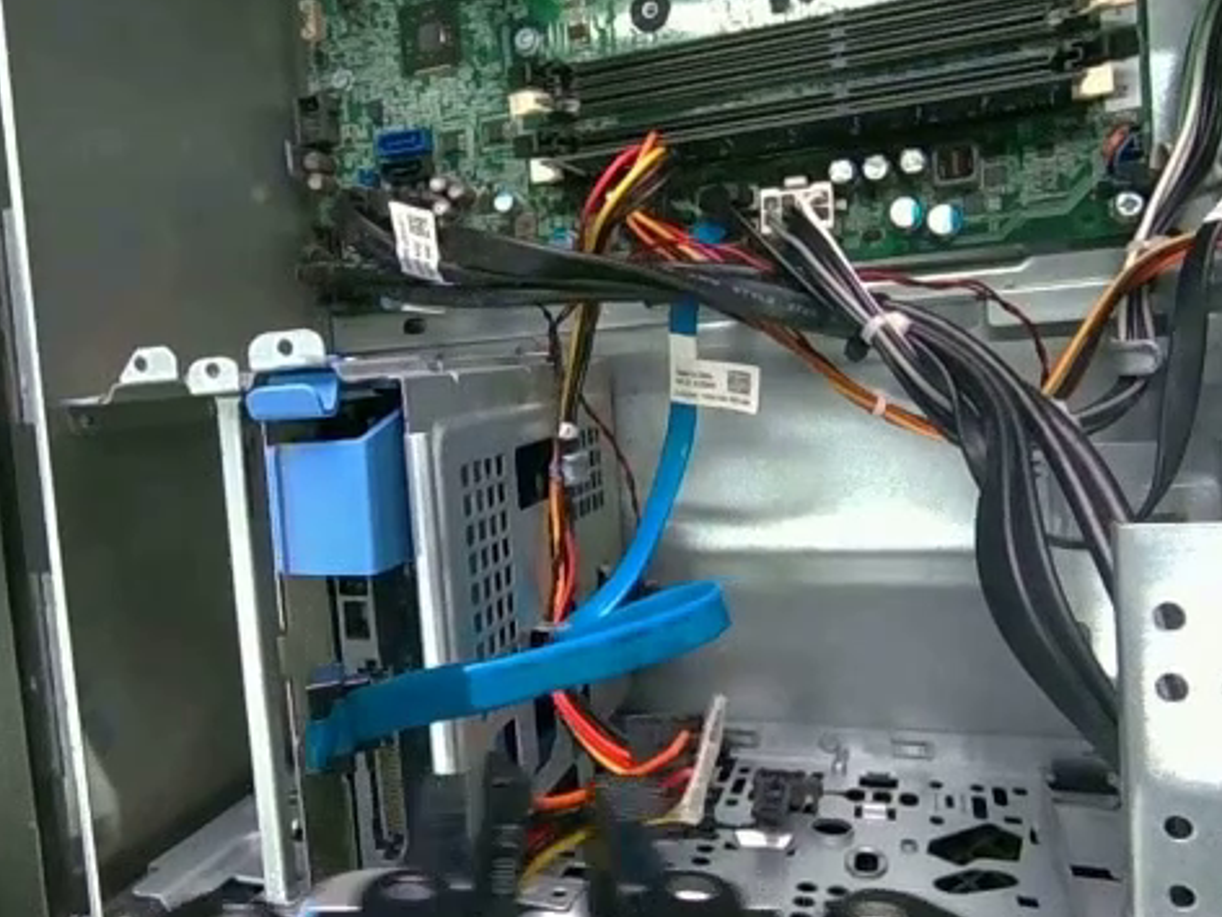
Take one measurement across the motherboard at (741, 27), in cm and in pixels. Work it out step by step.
Physical size ≈ 24.1 cm
Edge pixels: (301, 27), (1140, 27)
Size in pixels = 1140 - 301 = 839 px
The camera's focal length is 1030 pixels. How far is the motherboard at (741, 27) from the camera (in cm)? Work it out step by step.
Distance = focal length × physical size / size in pixels = 1030 × 24.1 / 839 = 29.6 cm
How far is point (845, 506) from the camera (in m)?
0.308
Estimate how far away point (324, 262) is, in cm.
29.9
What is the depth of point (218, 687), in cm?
28.9
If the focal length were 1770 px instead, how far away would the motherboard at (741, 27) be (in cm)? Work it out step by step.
Distance = focal length × physical size / size in pixels = 1770 × 24.1 / 839 = 50.8 cm
